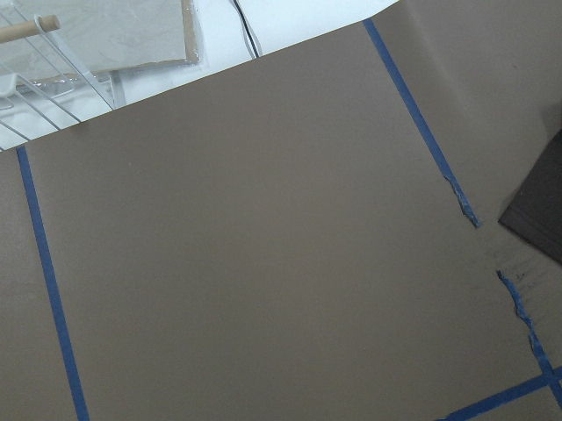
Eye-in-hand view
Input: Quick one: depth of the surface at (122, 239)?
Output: Approximately 40.9 cm.
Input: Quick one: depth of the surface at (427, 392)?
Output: Approximately 36.2 cm.
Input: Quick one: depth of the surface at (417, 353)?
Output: Approximately 37.0 cm.
